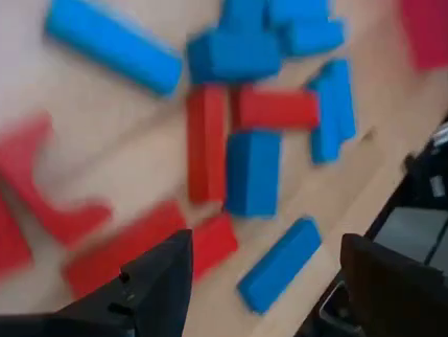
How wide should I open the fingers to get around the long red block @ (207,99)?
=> 2.5 cm
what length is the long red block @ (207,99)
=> 7.4 cm
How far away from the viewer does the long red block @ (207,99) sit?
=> 21.7 cm
